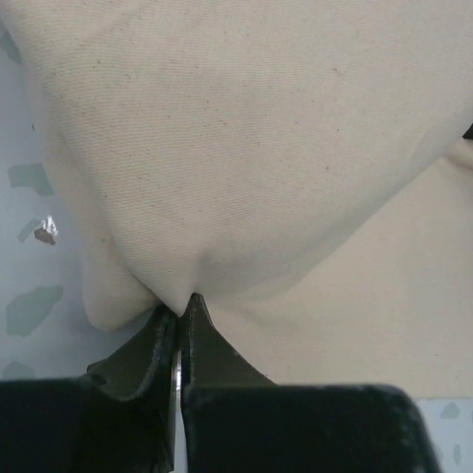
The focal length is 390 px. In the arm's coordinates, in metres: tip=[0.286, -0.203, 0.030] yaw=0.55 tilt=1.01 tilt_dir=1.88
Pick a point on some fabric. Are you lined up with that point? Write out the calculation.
Fabric: pixel (240, 147)
Where the gripper would land if lowered vertically: (168, 301)
Offset right in the image ≈ 0.007 m
Offset up in the image ≈ 0.052 m
Image right, in the arm's axes = (cos(yaw), sin(yaw)) = (cos(0.55), sin(0.55)) = (0.853, 0.523)
Image up, in the arm's axes = (-sin(yaw), cos(yaw)) = (-0.523, 0.853)
Move = offset right * image right + offset up * image up = 0.007 * (0.853, 0.523) + 0.052 * (-0.523, 0.853) = (-0.021, 0.048) m
Goal = tip + move = (0.286, -0.203) + (-0.021, 0.048) = (0.265, -0.155) m
Distance to move = sqrt((-0.021)^2 + 0.048^2) = 0.052 m
Lined up (within 0.02 m)? 0.052 >= 0.02, so no
